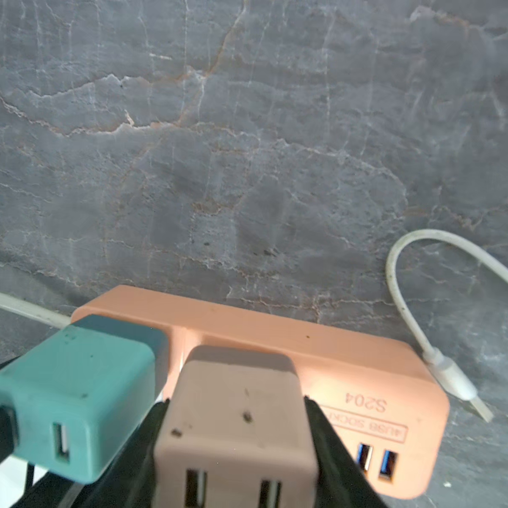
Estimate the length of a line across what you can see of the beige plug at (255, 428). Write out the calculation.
Real size ≈ 3.7 cm
Opposite edges: (160, 428), (310, 428)
Size in the image = 310 − 160 = 150 px
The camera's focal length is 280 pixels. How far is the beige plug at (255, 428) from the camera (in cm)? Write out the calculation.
Distance from the camera = focal length × real size / size in the image = 280 × 3.7 / 150 = 6.9 cm
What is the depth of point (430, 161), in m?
0.117
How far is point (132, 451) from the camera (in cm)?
7.0
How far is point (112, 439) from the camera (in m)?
0.086
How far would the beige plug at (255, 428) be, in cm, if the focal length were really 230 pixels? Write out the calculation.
Distance from the camera = focal length × real size / size in the image = 230 × 3.7 / 150 = 5.7 cm
